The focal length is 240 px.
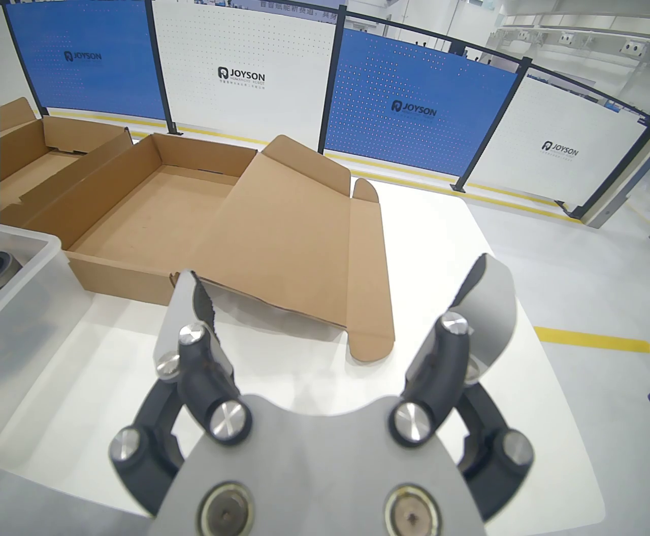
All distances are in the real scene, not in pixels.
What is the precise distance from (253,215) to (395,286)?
0.777 feet

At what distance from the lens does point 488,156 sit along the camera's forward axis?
220.9 centimetres

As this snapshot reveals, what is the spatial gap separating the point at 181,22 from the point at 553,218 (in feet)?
12.226

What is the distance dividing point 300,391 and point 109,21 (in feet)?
10.035

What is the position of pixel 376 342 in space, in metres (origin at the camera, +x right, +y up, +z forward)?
(0.063, -0.102, 0.298)

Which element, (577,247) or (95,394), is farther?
(577,247)

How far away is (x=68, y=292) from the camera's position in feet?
0.788

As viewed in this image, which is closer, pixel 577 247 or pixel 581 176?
pixel 577 247

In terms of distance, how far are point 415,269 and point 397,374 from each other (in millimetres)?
182

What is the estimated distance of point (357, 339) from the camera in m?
0.296

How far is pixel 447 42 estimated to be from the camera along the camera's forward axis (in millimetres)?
1852

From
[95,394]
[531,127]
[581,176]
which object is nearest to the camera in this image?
[95,394]

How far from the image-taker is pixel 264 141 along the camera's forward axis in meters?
2.380

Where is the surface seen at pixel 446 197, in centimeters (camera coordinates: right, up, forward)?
(29.8, 15.0, 58.9)

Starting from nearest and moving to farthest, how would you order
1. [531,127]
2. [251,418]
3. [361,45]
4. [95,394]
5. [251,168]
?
1. [251,418]
2. [95,394]
3. [251,168]
4. [361,45]
5. [531,127]

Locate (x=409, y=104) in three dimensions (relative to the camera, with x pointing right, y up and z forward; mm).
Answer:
(715, 1305, 2009)

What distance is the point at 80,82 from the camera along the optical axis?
205.1 centimetres

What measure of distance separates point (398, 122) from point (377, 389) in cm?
237.2

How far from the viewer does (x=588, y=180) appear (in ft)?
7.215

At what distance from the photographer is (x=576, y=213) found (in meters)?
2.419

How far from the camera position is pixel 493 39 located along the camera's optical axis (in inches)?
85.98

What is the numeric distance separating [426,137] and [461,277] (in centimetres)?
222.4

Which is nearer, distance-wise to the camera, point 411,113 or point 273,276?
point 273,276
